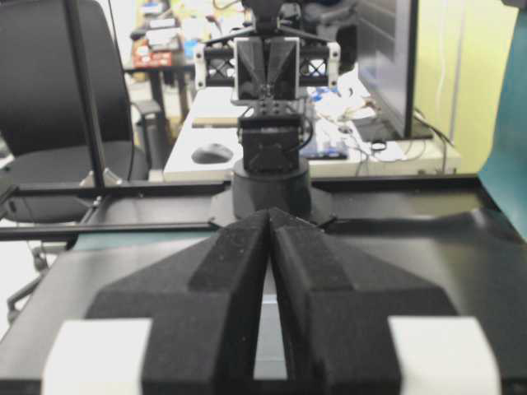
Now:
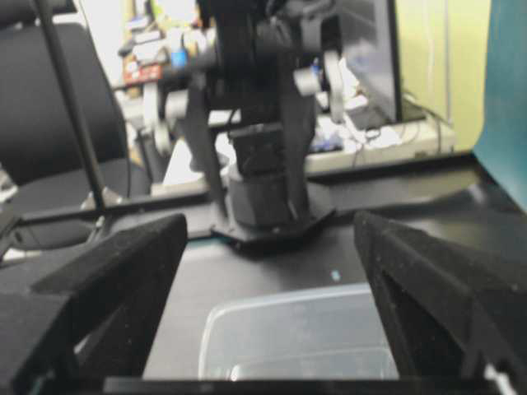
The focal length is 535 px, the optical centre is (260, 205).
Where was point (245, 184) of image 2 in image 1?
[250, 181]
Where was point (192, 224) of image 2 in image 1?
[191, 214]
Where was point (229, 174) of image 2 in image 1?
[234, 169]
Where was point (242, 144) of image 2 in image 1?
[250, 141]
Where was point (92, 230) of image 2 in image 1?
[89, 208]
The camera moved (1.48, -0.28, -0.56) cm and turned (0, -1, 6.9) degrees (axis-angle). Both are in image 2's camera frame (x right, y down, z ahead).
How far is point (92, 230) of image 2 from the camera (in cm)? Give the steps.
Same point in image 1: (89, 208)
Lens distortion: small
Corrected for the turn = (89, 208) rotated by (0, 1, -6.9) degrees = (101, 228)
Parallax in x = 101 - 92 = 9 px, too small to triangulate
Depth by eye ≈ 88.8 cm
